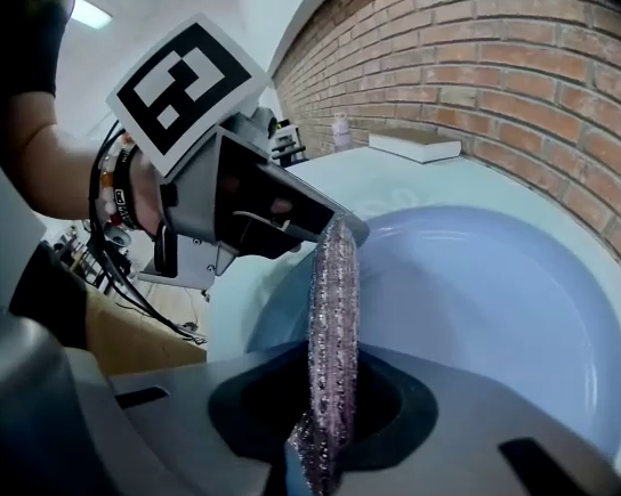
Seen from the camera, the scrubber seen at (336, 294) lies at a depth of 0.070 m.
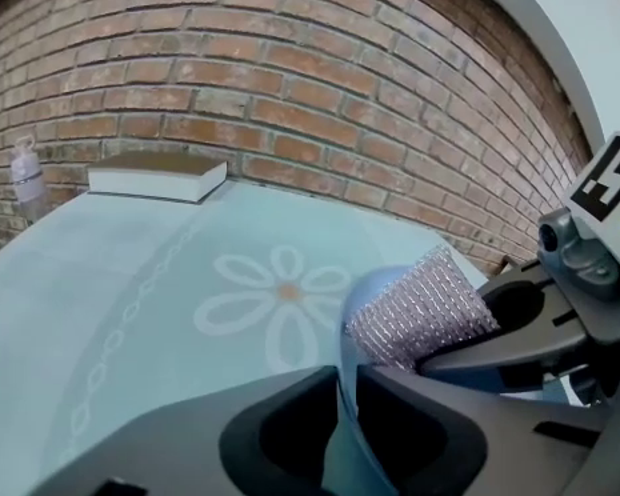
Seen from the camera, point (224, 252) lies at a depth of 0.212 m.
